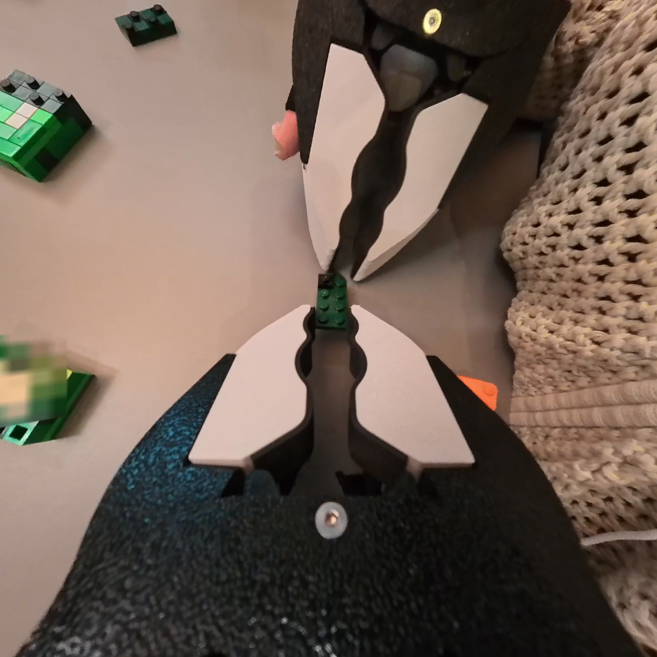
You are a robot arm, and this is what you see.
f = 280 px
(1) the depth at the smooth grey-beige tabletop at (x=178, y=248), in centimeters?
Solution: 16 cm
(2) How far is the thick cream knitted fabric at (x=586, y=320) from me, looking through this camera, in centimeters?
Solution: 10 cm
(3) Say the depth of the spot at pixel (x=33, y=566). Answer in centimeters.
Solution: 11 cm
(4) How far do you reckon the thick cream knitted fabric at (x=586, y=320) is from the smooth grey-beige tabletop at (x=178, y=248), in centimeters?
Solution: 19 cm
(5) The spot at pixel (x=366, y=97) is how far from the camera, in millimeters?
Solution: 109 mm
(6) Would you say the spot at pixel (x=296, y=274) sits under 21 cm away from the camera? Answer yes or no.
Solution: yes
